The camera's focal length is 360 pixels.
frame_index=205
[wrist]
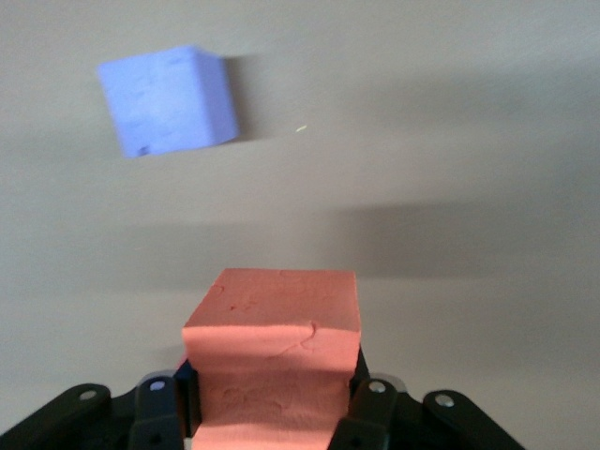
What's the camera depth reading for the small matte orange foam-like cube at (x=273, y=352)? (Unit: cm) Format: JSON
{"value_cm": 12.6}

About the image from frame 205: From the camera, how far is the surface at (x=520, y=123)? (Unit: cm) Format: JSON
{"value_cm": 25.8}

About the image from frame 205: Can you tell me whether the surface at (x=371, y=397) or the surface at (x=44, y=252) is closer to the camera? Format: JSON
{"value": "surface at (x=371, y=397)"}

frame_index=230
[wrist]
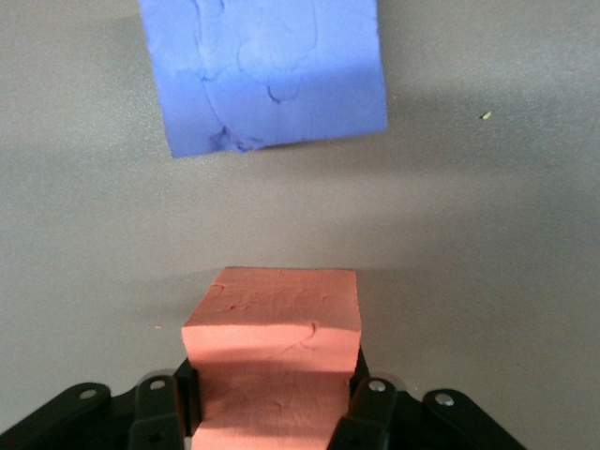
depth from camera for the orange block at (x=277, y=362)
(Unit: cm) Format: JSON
{"value_cm": 12.8}

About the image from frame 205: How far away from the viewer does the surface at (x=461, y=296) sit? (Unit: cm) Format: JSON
{"value_cm": 30.9}

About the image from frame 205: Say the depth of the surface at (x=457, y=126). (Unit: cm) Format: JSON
{"value_cm": 26.3}

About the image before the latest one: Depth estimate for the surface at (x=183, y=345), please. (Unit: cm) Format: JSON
{"value_cm": 36.1}

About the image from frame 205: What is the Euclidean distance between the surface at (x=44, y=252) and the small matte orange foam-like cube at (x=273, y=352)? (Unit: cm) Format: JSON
{"value_cm": 31.7}

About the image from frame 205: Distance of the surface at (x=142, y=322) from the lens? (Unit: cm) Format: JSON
{"value_cm": 35.6}

